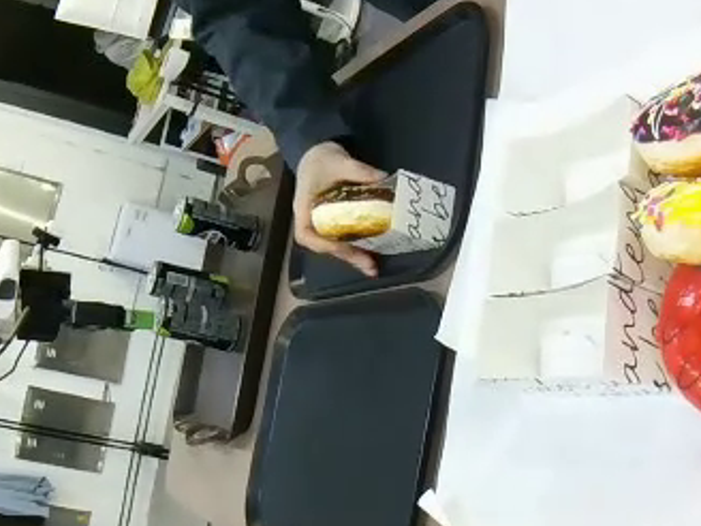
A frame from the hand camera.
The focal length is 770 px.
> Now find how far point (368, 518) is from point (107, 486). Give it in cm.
348.8 centimeters
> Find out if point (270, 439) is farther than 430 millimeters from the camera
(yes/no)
yes
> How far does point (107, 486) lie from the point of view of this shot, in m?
3.734 meters
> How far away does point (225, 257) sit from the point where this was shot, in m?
1.163 meters
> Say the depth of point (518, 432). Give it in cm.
46.7 centimeters
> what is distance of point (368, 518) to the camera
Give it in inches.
24.4 inches
